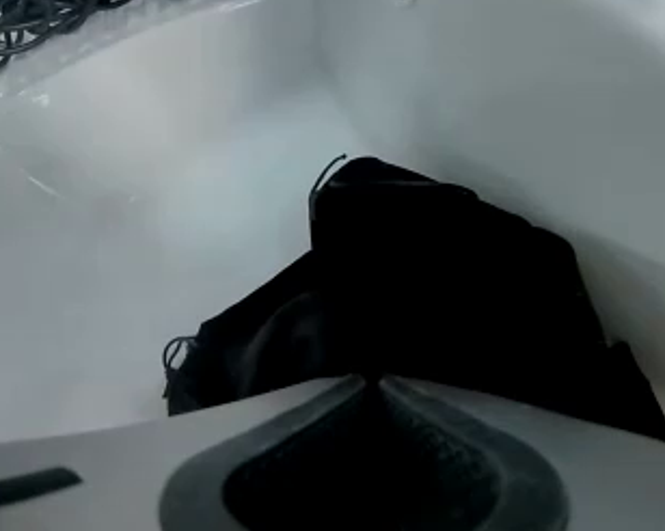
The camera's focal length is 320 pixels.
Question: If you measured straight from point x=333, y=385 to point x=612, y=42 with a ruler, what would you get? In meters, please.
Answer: 0.145 meters

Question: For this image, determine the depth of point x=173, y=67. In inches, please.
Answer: 7.8 inches

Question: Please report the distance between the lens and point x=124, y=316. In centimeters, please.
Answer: 22.1 centimeters

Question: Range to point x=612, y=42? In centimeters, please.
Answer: 6.5 centimeters

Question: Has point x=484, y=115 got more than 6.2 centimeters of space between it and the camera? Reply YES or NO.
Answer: YES

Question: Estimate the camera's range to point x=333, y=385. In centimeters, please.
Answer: 10.6 centimeters

